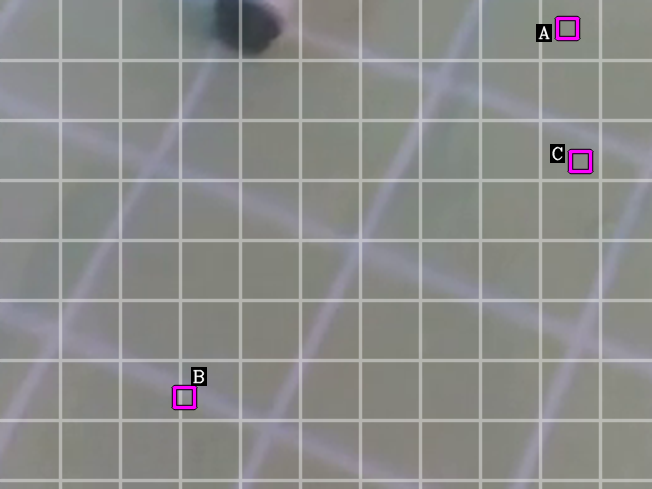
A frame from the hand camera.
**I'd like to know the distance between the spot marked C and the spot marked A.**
3.1 centimeters

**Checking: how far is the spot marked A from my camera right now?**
32.2 centimeters

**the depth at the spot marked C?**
31.0 centimeters

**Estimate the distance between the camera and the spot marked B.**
29.9 centimeters

